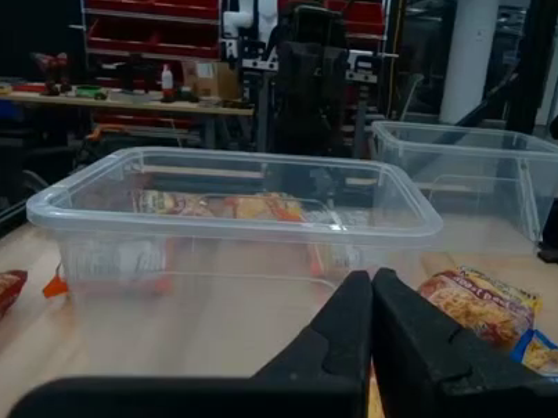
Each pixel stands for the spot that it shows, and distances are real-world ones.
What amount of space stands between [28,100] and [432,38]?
4224 mm

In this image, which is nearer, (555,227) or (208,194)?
(208,194)

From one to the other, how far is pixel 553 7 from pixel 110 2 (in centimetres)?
457.9

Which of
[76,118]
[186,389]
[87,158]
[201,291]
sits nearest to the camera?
[186,389]

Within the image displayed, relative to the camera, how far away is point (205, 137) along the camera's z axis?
10.505 feet

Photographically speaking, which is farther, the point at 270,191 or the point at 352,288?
the point at 270,191

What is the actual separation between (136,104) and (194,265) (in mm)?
2871

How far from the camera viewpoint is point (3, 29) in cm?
440.3

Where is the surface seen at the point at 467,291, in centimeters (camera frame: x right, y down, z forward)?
(18.1, 8.0, 41.1)

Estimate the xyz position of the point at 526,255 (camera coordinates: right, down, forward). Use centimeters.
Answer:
(36.3, 6.8, 61.5)

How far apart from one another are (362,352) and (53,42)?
16.895ft

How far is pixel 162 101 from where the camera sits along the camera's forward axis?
124.05 inches

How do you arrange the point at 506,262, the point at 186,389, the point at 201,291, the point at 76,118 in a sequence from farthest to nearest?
1. the point at 76,118
2. the point at 506,262
3. the point at 201,291
4. the point at 186,389

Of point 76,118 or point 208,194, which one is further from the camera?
point 76,118

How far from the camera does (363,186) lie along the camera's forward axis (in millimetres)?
441

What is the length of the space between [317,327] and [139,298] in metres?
0.261

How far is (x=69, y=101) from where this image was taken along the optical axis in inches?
116.23

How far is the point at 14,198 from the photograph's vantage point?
2752 millimetres

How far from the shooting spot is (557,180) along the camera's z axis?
1.819 feet

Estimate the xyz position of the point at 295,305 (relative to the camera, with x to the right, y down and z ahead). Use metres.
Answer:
(0.012, 0.067, 0.311)

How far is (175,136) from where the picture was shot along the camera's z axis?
10.195 feet

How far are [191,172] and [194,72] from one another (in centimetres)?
306.3

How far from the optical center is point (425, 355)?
0.206ft
